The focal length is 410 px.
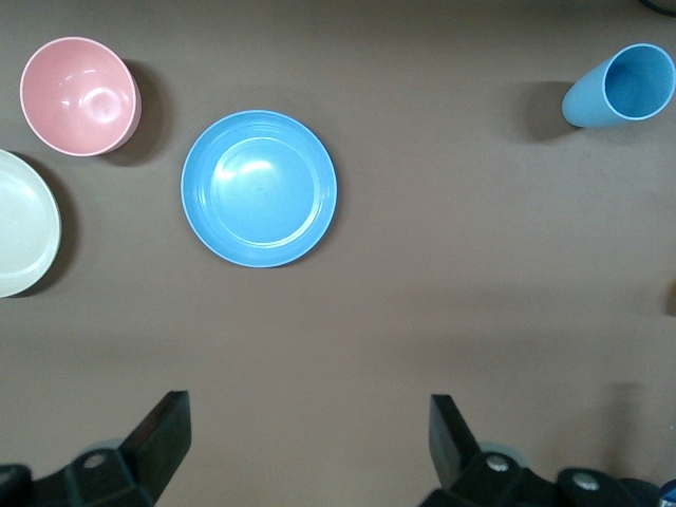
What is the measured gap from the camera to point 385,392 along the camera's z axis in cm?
57.8

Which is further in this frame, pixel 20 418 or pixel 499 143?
pixel 20 418

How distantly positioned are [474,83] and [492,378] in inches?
15.84

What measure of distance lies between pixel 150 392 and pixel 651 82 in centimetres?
74.5

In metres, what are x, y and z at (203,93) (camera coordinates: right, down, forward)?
(-0.179, -0.211, 0.530)

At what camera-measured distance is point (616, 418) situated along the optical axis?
22.94 inches

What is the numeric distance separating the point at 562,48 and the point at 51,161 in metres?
0.688

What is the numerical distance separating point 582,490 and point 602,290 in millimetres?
559

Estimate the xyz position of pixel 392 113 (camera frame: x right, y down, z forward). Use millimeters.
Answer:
(68, -185, 533)

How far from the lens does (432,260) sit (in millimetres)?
556

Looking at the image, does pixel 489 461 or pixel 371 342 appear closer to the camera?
pixel 489 461

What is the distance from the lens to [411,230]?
551mm

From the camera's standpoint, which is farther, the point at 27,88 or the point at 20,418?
the point at 20,418

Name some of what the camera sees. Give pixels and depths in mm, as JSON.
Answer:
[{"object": "beige plate", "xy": [21, 222], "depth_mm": 543}, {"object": "blue plate", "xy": [259, 189], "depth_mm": 540}]

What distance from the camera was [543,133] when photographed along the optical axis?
1.760 feet

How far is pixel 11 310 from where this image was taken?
564 mm

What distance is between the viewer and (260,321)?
0.566m

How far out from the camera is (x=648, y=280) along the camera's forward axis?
22.00 inches
